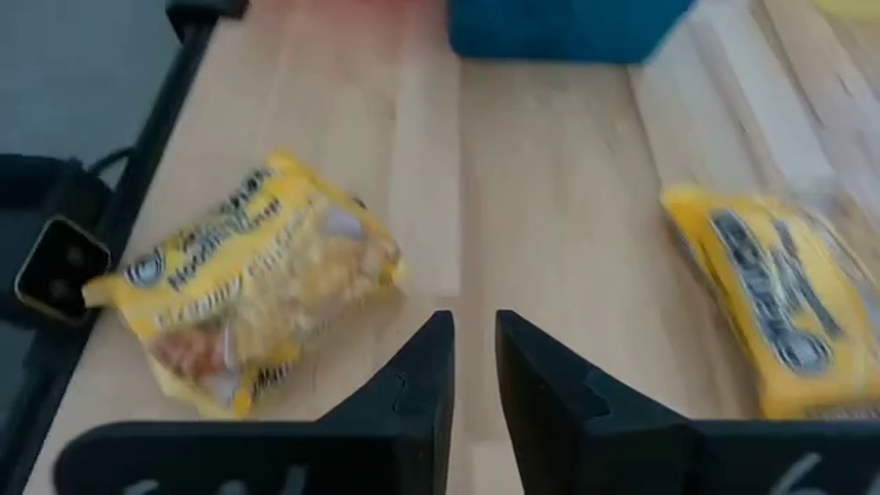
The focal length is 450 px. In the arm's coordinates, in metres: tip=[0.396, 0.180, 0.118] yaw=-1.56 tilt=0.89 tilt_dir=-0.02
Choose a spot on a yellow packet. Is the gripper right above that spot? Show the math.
Yellow packet: pixel (248, 281)
Spot straight below the gripper: (446, 422)
Error right in the image ≈ -0.096 m
Error up in the image ≈ 0.056 m
Image right, in the arm's axes = (cos(yaw), sin(yaw)) = (cos(-1.56), sin(-1.56)) = (0.011, -1.000)
Image up, in the arm's axes = (-sin(yaw), cos(yaw)) = (1.000, 0.011)
Move = error right * image right + error up * image up = -0.096 * (0.011, -1.000) + 0.056 * (1.000, 0.011) = (0.055, 0.097) m
New position = tip + move = (0.396, 0.180) + (0.055, 0.097) = (0.451, 0.277) m
Length of the move = sqrt(0.055^2 + 0.097^2) = 0.112 m
Lined up (within 0.02 m)? 0.112 >= 0.02, so no
